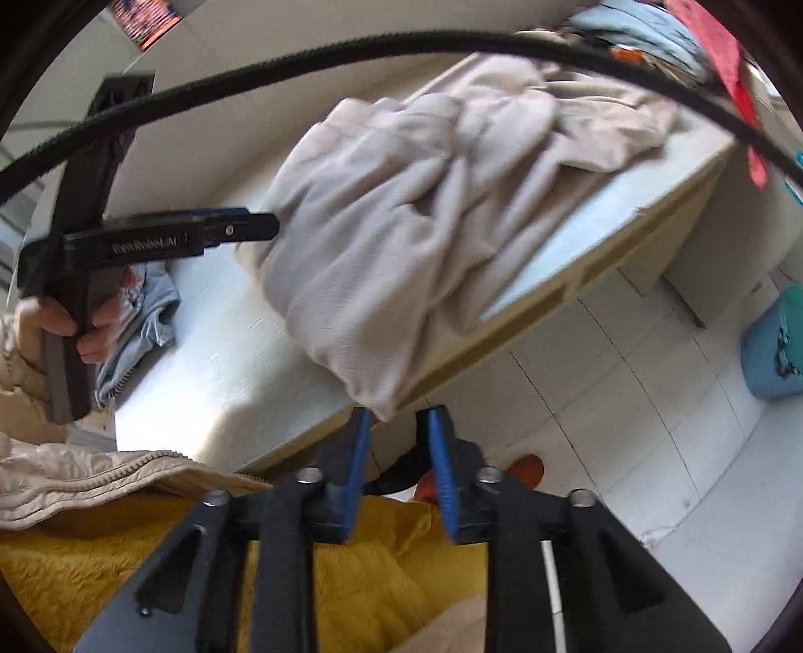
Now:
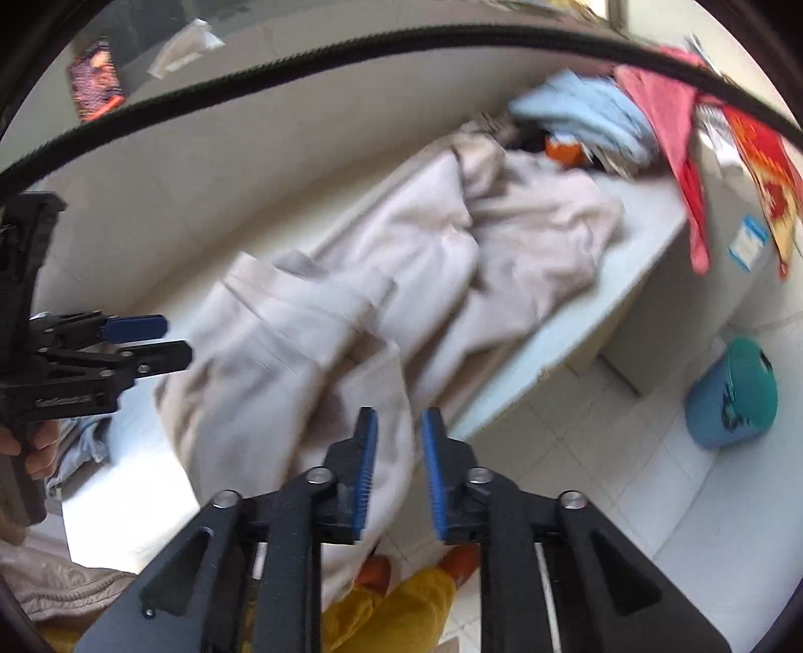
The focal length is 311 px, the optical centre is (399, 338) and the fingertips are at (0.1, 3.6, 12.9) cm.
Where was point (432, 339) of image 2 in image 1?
[524, 162]
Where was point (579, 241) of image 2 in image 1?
[646, 116]
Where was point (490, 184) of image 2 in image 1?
[562, 70]
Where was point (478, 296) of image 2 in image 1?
[562, 135]
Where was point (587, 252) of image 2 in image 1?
[654, 124]
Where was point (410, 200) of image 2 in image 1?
[491, 68]
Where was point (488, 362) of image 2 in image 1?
[578, 186]
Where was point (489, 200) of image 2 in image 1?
[561, 82]
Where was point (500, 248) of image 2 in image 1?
[575, 111]
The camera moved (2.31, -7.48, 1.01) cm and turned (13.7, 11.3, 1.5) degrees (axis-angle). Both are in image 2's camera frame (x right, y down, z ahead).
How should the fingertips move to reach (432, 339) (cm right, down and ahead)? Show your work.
In image 1: (524, 162)
Lens distortion: too large to triangulate
Depth ≈ 20.2 cm
Right of the camera = (x − centre x) × depth ÷ focal length = (432 − 399) × 20.2 ÷ 311 = 2.1 cm
Down from the camera = (y − centre y) × depth ÷ focal length = (339 − 338) × 20.2 ÷ 311 = 0.1 cm
From the fingertips = (right, down, depth) − fingertips = (2.1, 0.1, 20.2) − (0.1, 3.6, 12.9) = (2.0, -3.5, 7.3) cm
Is that point where the fingertips would close? no
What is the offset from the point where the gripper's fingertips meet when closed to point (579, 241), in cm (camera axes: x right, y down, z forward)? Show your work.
In image 1: (646, 116)
Lens distortion: too large to triangulate
Depth ≈ 22.4 cm
Right of the camera ≈ 15.5 cm
Down from the camera ≈ -8.3 cm
From the fingertips = (right, down, depth) − fingertips = (15.5, -8.3, 22.4) − (0.1, 3.6, 12.9) = (15.4, -11.9, 9.5) cm
Is that point where the fingertips would close? no
